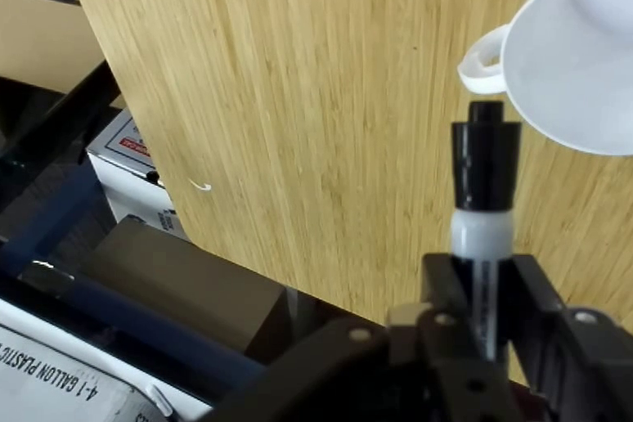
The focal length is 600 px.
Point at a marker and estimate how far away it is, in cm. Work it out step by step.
Position in the image: (486, 138)
Opposite edges: (450, 231), (513, 232)
Apparent size = √((513 − 450)² + (232 − 231)²) = 63 px
Real size ≈ 1.6 cm
Depth = focal length × real size / apparent size = 600 × 1.6 / 63 = 15.2 cm
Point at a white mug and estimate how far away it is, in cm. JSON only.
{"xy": [569, 58], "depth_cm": 21.8}
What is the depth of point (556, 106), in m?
0.22
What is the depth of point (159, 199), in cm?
79.6
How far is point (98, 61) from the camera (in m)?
1.17
